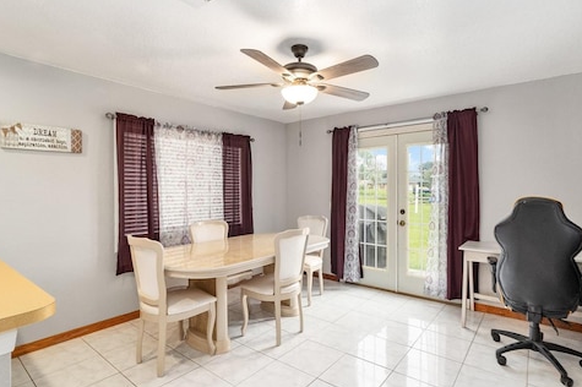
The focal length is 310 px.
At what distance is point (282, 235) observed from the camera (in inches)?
106

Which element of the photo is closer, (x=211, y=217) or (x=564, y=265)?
(x=564, y=265)

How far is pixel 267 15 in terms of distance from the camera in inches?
76.5

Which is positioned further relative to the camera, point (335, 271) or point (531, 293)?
point (335, 271)

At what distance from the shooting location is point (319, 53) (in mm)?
2436

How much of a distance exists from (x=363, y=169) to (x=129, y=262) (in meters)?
2.99

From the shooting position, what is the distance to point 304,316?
3338 mm

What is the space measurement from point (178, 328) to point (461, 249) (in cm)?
288

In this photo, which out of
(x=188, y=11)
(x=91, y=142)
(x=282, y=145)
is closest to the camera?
(x=188, y=11)

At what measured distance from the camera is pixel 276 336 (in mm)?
2808

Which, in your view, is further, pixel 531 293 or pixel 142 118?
pixel 142 118

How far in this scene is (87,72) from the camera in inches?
120

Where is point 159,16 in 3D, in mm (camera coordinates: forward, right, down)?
(2033, -809, -1115)

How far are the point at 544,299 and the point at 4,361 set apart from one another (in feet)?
9.52

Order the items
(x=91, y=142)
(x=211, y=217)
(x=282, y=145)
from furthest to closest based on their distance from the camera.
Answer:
(x=282, y=145), (x=211, y=217), (x=91, y=142)

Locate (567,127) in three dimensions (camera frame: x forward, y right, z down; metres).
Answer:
(2.74, 2.66, -0.63)

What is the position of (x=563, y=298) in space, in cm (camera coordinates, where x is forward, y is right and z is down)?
(203, 192, 74)

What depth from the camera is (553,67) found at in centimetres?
261

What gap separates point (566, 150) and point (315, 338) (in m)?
2.97

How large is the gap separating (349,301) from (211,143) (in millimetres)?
2602

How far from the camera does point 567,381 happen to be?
6.41 feet

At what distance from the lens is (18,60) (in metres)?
2.76

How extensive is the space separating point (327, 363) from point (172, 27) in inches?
105
